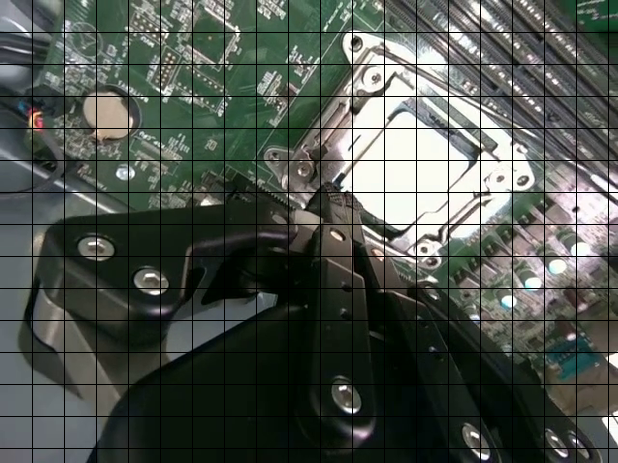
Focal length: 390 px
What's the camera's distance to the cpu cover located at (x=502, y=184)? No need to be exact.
6 in
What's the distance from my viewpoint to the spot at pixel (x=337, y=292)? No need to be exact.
3 in
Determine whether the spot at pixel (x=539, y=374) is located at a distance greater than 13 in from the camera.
No
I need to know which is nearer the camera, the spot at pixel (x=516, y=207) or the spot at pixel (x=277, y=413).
The spot at pixel (x=277, y=413)
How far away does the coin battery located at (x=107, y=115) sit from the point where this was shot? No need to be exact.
6 in
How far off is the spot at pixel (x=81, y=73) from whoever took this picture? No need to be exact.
6 in
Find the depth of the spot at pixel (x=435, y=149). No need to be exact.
6 in
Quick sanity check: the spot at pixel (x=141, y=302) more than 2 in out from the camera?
Yes
